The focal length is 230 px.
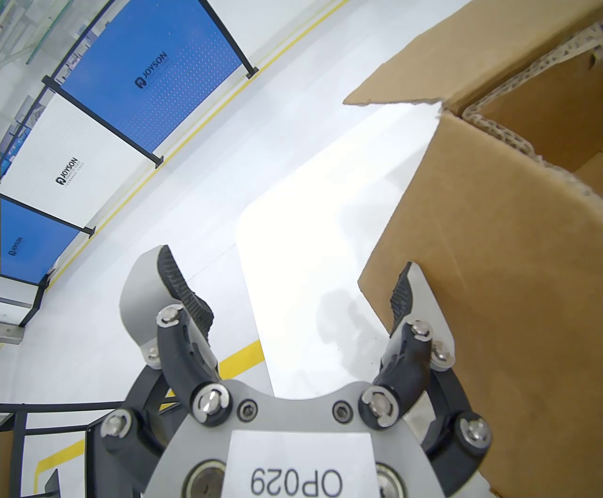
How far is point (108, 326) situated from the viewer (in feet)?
6.018

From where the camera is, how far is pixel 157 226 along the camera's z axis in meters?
2.005

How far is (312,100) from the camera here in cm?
156.7

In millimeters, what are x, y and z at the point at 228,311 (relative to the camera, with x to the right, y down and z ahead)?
(-367, 326, 1281)

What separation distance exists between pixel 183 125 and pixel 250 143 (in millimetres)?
1243

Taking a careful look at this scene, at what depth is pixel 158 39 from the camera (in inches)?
70.81

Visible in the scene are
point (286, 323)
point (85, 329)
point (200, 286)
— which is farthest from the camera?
point (85, 329)

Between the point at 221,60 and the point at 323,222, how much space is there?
243.1 cm

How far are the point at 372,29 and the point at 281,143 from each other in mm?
1097

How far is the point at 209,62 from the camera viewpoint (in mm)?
2047

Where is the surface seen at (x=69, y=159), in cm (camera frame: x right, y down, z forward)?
(-235.9, -100.0, 221.6)

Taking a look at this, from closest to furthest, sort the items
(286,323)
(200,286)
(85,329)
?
(286,323) < (200,286) < (85,329)

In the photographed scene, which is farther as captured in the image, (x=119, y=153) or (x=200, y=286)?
(x=119, y=153)

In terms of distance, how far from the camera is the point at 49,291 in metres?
2.894

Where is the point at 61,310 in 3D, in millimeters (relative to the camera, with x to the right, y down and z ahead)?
(-2677, 639, 2441)

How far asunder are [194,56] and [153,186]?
1291 millimetres

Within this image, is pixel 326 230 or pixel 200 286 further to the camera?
pixel 200 286

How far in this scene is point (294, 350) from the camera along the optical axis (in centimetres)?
48.0

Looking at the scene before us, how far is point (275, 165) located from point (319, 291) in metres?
1.231

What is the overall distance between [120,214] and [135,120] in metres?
1.033

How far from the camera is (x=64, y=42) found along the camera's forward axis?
158.8 centimetres

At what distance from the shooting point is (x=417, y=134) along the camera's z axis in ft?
1.758

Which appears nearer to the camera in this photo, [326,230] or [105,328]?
[326,230]
